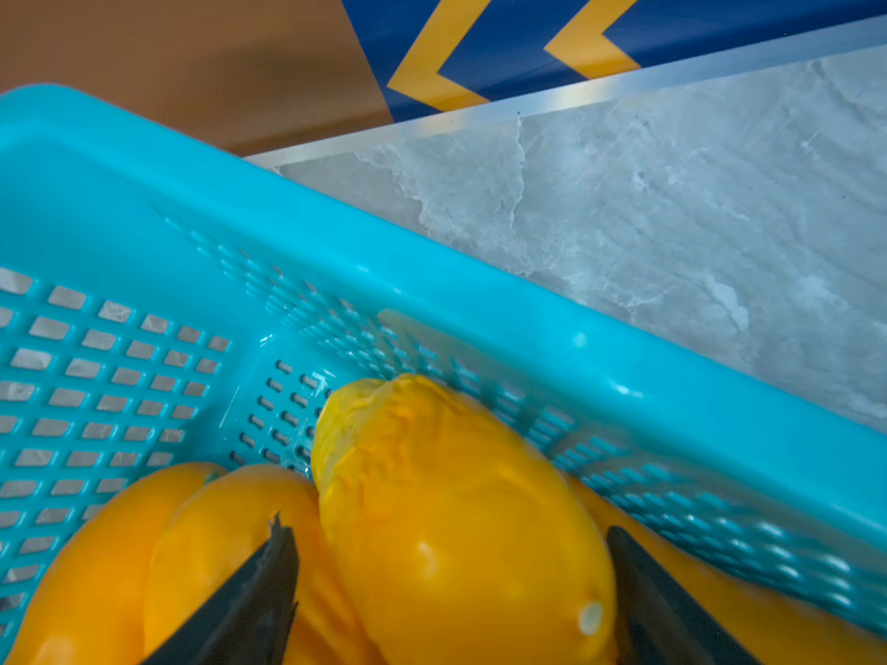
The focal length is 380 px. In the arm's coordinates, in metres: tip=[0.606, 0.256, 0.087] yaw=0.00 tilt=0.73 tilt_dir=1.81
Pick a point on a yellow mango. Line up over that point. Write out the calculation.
Yellow mango: pixel (465, 487)
Spot straight below the gripper: (452, 548)
Error right in the picture ~ 0.007 m
Error up in the picture ~ 0.016 m
Picture right, in the arm's axes = (cos(yaw), sin(yaw)) = (cos(0.00), sin(0.00)) = (1.000, 0.000)
Picture up, in the arm's axes = (-sin(yaw), cos(yaw)) = (0.000, 1.000)
Move = error right * picture right + error up * picture up = 0.007 * (1.000, 0.000) + 0.016 * (0.000, 1.000) = (0.007, 0.016) m
New position = tip + move = (0.606, 0.256) + (0.007, 0.016) = (0.613, 0.272) m
Length of the move = sqrt(0.007**2 + 0.016**2) = 0.017 m
Lined up to begin with (within 0.02 m)? 0.017 < 0.02, so yes
